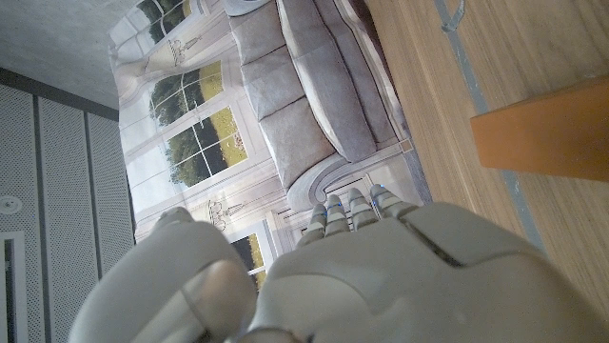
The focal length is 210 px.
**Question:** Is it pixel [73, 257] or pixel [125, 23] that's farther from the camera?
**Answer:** Pixel [73, 257]

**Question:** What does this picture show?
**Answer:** A pale robotic hand reaches over a wood-grain surface with an orange rectangular object on it, in front of a printed backdrop of a room with a sofa and windows.

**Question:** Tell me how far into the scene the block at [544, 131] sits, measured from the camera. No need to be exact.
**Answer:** 11 cm

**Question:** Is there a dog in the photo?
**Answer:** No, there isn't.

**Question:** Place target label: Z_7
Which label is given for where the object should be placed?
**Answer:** Z_7

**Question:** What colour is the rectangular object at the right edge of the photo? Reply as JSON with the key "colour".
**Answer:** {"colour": "orange"}

